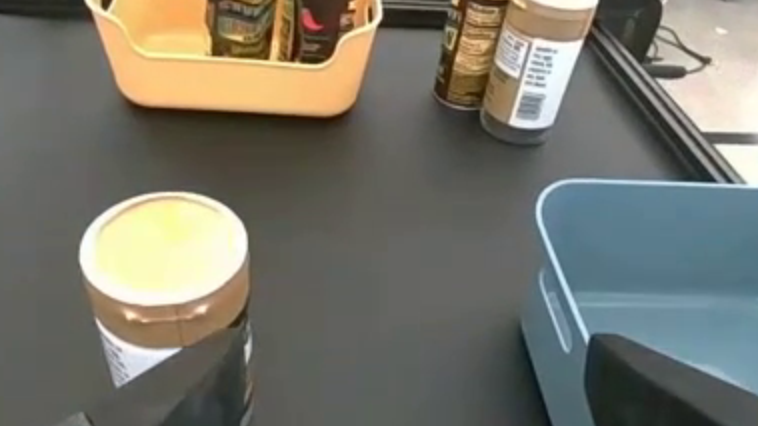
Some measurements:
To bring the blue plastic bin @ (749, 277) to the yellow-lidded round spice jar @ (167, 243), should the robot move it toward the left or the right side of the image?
left
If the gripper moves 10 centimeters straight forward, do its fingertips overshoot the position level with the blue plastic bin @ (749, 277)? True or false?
False.
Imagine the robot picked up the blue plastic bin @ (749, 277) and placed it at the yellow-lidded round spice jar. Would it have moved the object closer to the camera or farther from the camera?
closer
